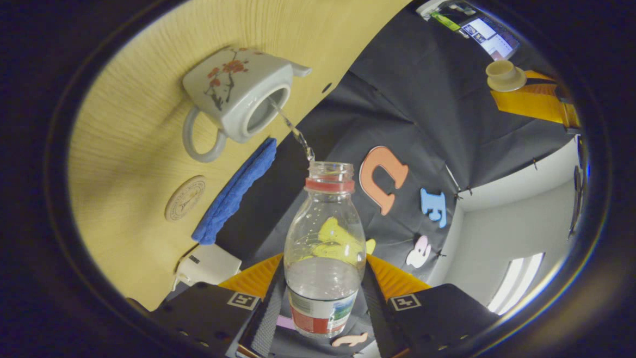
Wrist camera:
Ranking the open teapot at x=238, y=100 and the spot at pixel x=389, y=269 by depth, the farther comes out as the spot at pixel x=389, y=269.
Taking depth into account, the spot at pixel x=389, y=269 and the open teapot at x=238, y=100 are 0.151 m apart.
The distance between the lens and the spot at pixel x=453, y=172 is 1.110 m.
